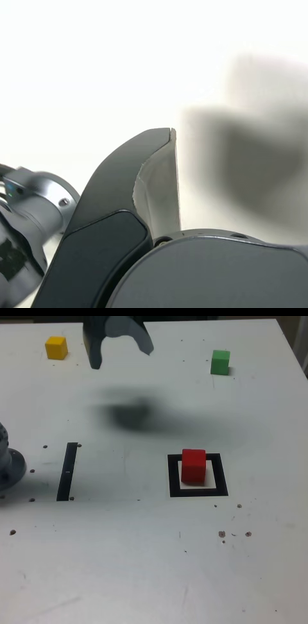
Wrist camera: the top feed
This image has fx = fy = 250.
[request] How far away does the table at (98, 64) sit from the point where this was shot (m)? Tell me briefly.
[reply] Approximately 0.254 m.
[request] How far apart, point to point, are the table at (98, 64) and the point at (234, 122) (m)? Tell me briefly.
[reply] Just about 0.146 m.
[request] I'd like the distance from the camera to the point at (234, 122). Give it in m. Tell me briefly.
[reply] It's 0.230 m away.
[request] From where the camera stands, is the point at (51, 50) or the point at (115, 272) closer? Tell me briefly.
[reply] Going with the point at (115, 272).
[request] Which is the closer of the two, the point at (73, 139) or the point at (212, 185)? Tell me briefly.
[reply] That would be the point at (212, 185).
[request] What depth would a depth sensor at the camera report for the point at (218, 114) (m)? Tell me briefly.
[reply] It's 0.232 m away.
[request] Estimate how far the point at (218, 114) lies from the point at (115, 272) in the physical scene. Give it in m. Tell me briefly.
[reply] Best guess: 0.197 m.
[request] Along the viewing direction, how far away is the point at (244, 86) (m)? Tell me briefly.
[reply] Maybe 0.213 m.
